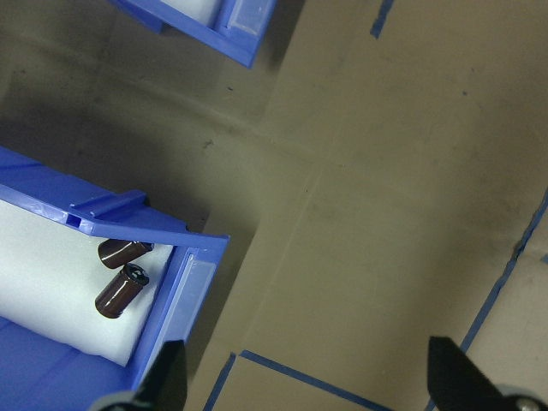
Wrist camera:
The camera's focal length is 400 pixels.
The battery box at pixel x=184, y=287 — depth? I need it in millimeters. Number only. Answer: 352
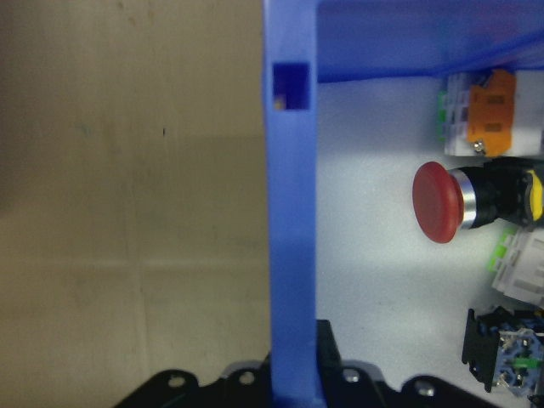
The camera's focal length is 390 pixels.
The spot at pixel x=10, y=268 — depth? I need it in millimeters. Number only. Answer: 316
